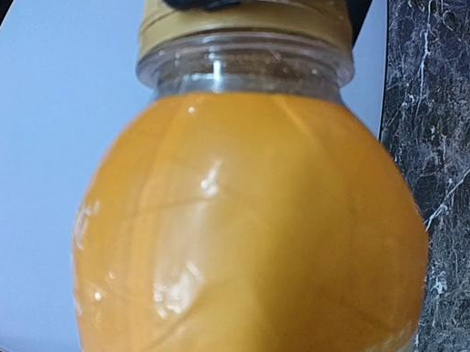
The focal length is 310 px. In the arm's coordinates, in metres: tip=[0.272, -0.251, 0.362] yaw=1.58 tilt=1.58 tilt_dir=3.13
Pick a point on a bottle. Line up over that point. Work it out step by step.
Bottle: at (249, 228)
Spot straight below the gripper: right of the image
Offset right in the image ≈ 0.051 m, after correcting for the viewing angle (in raw pixels, the point is left of the landing spot)
Offset up in the image ≈ -0.022 m
Image right, in the arm's axes = (cos(yaw), sin(yaw)) = (cos(1.58), sin(1.58)) = (-0.009, 1.000)
Image up, in the arm's axes = (-sin(yaw), cos(yaw)) = (-1.000, -0.009)
Move = offset right × image right + offset up × image up = 0.051 × (-0.009, 1.000) + (-0.022) × (-1.000, -0.009) = (0.022, 0.051) m
Target = tip + move = (0.272, -0.251) + (0.022, 0.051) = (0.294, -0.200) m
Length of the move = √(0.022² + 0.051²) = 0.056 m
Lined up to begin with (within 0.02 m)? 0.056 ≥ 0.02, so no
